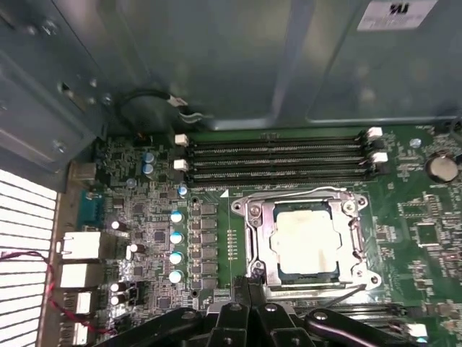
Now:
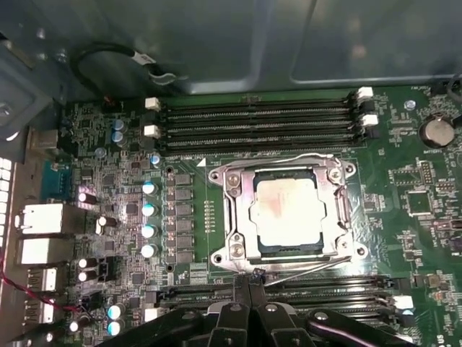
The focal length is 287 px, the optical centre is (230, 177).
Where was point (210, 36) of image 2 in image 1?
[239, 84]
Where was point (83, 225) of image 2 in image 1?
[114, 251]
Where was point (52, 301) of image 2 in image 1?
[88, 323]
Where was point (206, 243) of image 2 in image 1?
[228, 270]
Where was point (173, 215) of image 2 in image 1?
[198, 243]
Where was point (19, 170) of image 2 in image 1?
[62, 200]
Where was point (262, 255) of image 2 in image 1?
[282, 282]
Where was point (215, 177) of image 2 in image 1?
[237, 207]
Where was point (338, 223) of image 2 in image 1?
[353, 253]
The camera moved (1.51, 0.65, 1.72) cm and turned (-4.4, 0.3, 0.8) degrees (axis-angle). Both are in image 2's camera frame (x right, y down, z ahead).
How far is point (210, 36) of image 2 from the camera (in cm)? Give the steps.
In image 1: (239, 84)
Lens distortion: small
With the camera's turn undone = (239, 84) rotated by (4.4, -0.3, -0.8) degrees = (236, 59)
Shift in x = 236 − 210 = 26 px
Pixels from centre = 236 − 230 = 6 px
Depth = (focal length × move right − pixels from centre × move ahead) / shift = (287 × 1.51 − 6 × 1.72) / 26 = (433.37 − 10.32) / 26 = 423.05 / 26 = 16.3 cm
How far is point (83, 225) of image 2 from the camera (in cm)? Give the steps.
In image 1: (114, 251)
Lens distortion: small
With the camera's turn undone = (114, 251) rotated by (4.4, -0.3, -0.8) degrees = (115, 230)
Shift in x = 115 − 83 = 32 px
Pixels from centre = 115 − 230 = -115 px
Depth = (focal length × move right − pixels from centre × move ahead) / shift = (287 × 1.51 − (-115) × 1.72) / 32 = (433.37 − (-197.8)) / 32 = 631.17 / 32 = 19.7 cm
